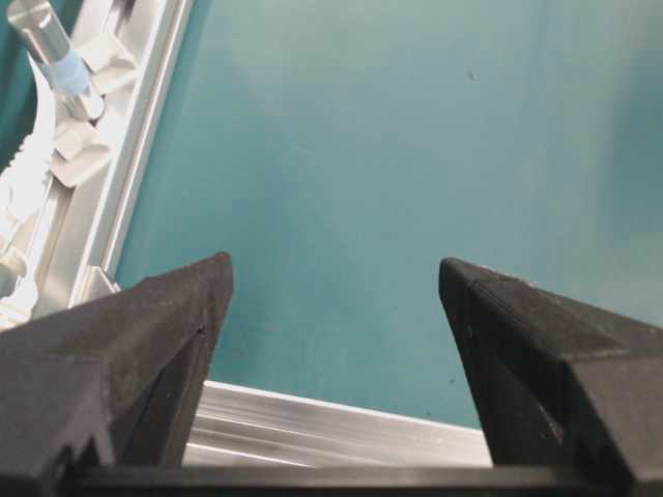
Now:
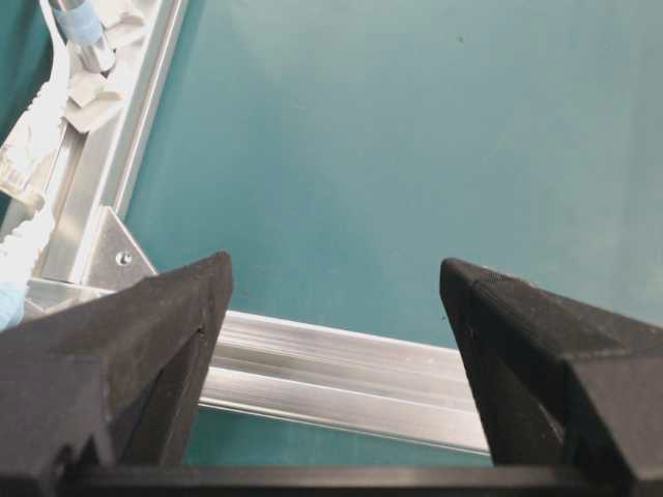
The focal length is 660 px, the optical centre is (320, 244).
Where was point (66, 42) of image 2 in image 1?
[51, 89]
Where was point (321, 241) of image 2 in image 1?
[322, 297]
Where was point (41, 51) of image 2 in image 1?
[26, 93]
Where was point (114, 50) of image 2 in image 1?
[103, 95]
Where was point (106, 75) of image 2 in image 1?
[94, 123]
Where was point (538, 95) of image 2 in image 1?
[553, 138]
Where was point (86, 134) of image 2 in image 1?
[73, 188]
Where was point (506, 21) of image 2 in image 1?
[519, 56]
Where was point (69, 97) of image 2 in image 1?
[55, 150]
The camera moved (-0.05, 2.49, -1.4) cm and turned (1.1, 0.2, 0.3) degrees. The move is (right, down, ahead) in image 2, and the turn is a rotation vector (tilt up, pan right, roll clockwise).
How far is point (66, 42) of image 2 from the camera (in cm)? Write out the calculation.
Match in image 1: (51, 89)
Lens distortion: small
Without the rotation = (51, 89) rotated by (-1.1, -0.2, -0.3) degrees = (49, 104)
Disparity in y = 104 - 42 = 62 px
Pixels from centre = 104 - 244 = -140 px
Depth = (focal length * move down - pixels from centre * move ahead) / disparity = (660 * 2.49 - (-140) * (-1.4)) / 62 = (1643.4 - 196) / 62 = 1447.4 / 62 = 23.3 cm
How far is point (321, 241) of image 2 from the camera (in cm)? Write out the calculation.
Match in image 1: (322, 297)
Lens distortion: small
Without the rotation = (322, 297) rotated by (-1.1, -0.2, -0.3) degrees = (320, 310)
Disparity in y = 310 - 241 = 69 px
Pixels from centre = 310 - 244 = 66 px
Depth = (focal length * move down - pixels from centre * move ahead) / disparity = (660 * 2.49 - 66 * (-1.4)) / 69 = (1643.4 - (-92.4)) / 69 = 1735.8 / 69 = 25.2 cm
